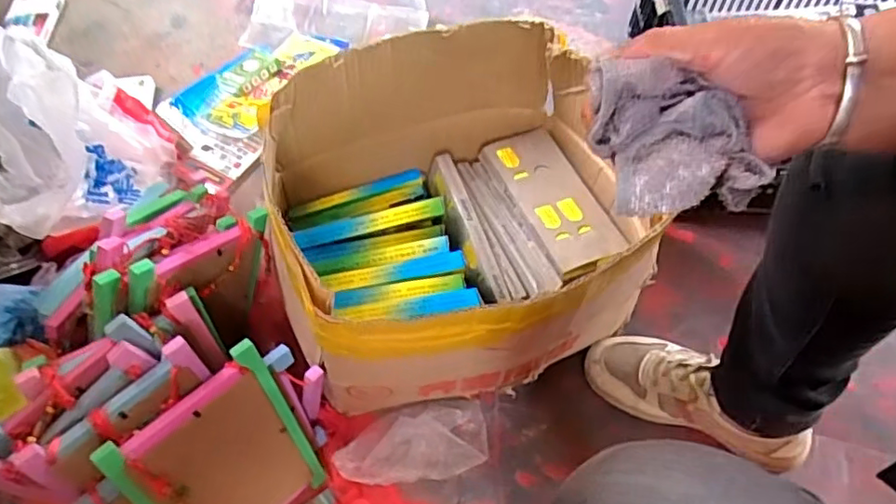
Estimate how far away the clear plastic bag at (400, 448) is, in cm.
66.2
